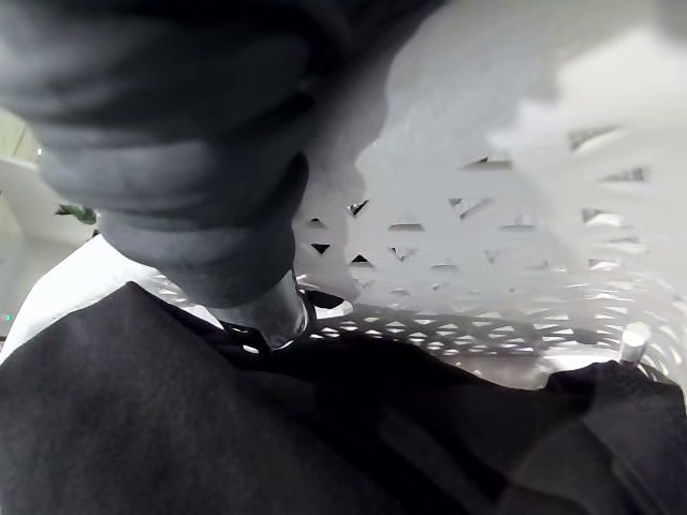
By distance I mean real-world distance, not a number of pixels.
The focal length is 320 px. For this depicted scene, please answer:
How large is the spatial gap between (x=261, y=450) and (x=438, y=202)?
0.07 meters

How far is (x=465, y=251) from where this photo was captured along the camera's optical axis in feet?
0.26

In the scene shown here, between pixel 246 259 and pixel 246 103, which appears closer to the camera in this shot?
pixel 246 103

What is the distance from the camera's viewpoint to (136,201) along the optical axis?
0.162ft

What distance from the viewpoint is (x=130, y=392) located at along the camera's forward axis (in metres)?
0.09

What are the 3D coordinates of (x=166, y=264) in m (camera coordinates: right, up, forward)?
(-0.031, 0.001, 0.060)

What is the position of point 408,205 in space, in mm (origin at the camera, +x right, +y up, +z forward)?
(15, 13, 67)

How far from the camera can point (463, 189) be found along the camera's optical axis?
62 mm

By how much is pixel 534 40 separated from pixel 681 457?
4.41 inches

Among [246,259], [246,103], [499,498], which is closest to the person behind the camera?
[246,103]

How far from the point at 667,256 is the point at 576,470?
60mm

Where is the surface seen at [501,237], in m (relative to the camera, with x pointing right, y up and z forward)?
(0.037, 0.007, 0.073)

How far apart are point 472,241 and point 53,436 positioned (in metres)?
0.11

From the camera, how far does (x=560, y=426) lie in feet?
0.32

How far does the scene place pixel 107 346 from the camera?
10.1 centimetres

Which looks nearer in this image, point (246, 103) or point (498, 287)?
point (246, 103)

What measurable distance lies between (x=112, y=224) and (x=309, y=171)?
0.118 ft

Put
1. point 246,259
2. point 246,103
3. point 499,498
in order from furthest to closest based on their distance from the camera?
point 499,498, point 246,259, point 246,103

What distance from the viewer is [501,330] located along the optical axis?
11.2 centimetres

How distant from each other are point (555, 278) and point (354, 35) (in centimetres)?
7.4

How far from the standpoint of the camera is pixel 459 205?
0.07 metres

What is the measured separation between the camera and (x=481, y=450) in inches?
3.71
